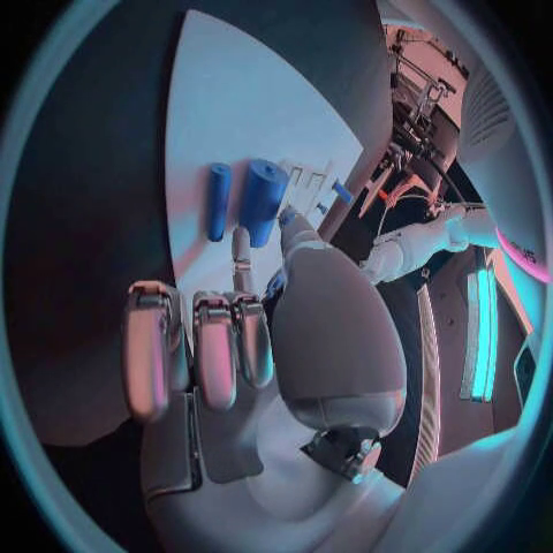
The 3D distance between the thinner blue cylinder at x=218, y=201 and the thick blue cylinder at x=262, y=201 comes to 3 centimetres.
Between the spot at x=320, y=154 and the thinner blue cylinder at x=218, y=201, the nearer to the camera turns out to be the thinner blue cylinder at x=218, y=201.
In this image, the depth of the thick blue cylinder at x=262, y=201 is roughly 12 centimetres.
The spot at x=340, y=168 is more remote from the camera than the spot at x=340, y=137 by 7 centimetres.
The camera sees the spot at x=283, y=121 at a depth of 11 centimetres.
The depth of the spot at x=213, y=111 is 7 centimetres.
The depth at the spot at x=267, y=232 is 14 centimetres.
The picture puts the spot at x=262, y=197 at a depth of 11 centimetres.
